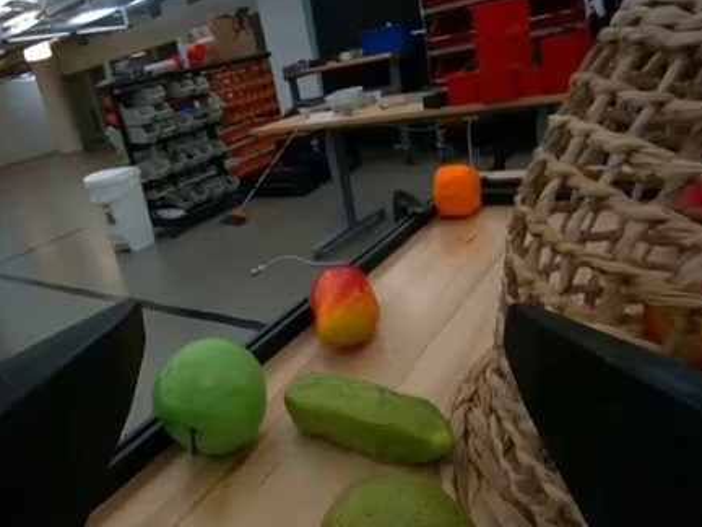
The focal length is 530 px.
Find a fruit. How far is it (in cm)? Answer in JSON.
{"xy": [210, 386], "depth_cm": 36.3}
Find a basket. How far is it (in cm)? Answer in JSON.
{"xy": [680, 119], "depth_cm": 18.3}
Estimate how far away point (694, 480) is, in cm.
6.5
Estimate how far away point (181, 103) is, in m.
4.31
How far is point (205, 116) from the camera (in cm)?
438.1
